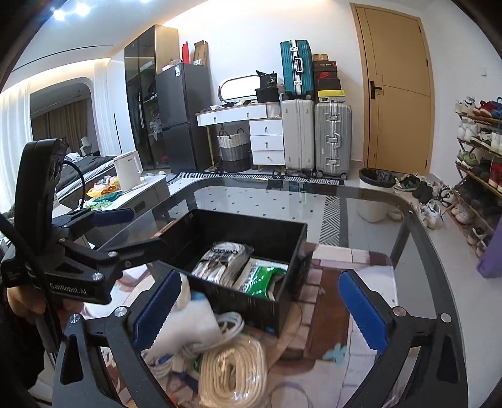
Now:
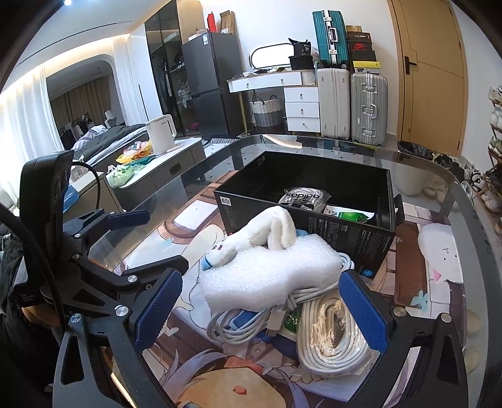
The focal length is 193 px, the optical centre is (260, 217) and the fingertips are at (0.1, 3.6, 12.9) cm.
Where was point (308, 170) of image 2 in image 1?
[234, 225]
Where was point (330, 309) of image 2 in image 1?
[223, 360]
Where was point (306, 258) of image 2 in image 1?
[191, 322]
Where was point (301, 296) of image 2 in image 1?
[196, 348]
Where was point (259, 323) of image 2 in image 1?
[170, 365]
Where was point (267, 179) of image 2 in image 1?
[197, 234]
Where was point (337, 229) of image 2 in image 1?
[226, 296]
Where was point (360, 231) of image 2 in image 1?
[244, 299]
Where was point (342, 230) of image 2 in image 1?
[232, 297]
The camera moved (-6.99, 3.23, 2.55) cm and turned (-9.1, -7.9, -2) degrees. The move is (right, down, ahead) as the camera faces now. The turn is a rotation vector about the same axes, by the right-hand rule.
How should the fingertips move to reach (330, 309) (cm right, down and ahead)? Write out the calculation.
Match in image 1: (223, 360)
Lens distortion: too large to triangulate
Estimated depth: about 12.8 cm
Right of the camera: about 5.3 cm
Down from the camera: about 7.0 cm
Offset = (right, down, depth) - fingertips = (5.3, 7.0, 12.8) - (0.1, 3.6, 12.9) = (5.2, 3.4, -0.1) cm
If I closed now, would that point be between the fingertips? no
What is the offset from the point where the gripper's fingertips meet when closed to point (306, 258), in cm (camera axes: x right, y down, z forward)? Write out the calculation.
Match in image 1: (191, 322)
Lens distortion: too large to triangulate
Estimated depth: about 12.6 cm
Right of the camera: about 3.1 cm
Down from the camera: about 2.8 cm
Offset = (right, down, depth) - fingertips = (3.1, 2.8, 12.6) - (0.1, 3.6, 12.9) = (3.0, -0.8, -0.3) cm
If I closed now, would that point be between the fingertips? maybe
